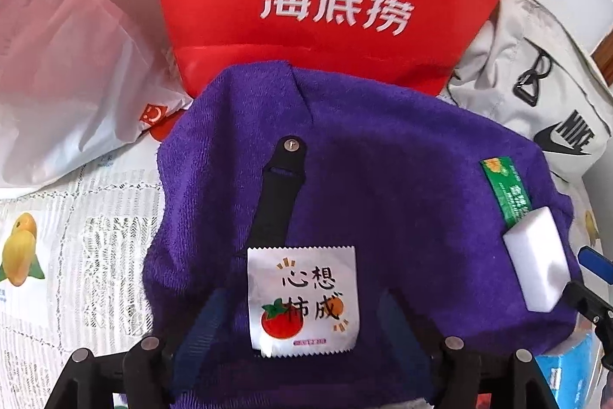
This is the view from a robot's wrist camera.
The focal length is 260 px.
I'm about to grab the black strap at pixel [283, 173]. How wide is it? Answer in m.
0.022 meters or so.
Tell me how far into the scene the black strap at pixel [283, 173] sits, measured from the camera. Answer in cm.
17.2 centimeters, roughly.
